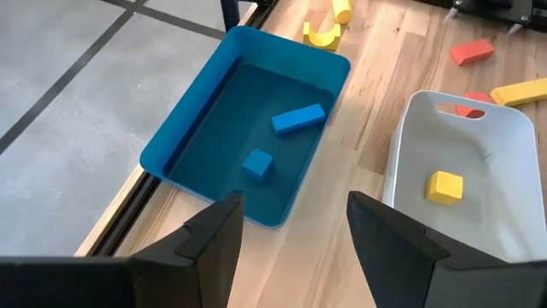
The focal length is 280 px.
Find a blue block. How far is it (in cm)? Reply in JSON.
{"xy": [306, 115], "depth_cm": 39.8}
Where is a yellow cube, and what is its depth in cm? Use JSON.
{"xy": [445, 183], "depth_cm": 33.5}
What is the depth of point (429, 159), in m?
0.380
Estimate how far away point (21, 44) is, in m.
1.642
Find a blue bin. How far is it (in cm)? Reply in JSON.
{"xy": [267, 76], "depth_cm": 44.9}
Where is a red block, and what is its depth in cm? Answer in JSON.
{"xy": [470, 52], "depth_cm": 45.0}
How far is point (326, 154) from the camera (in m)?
0.391
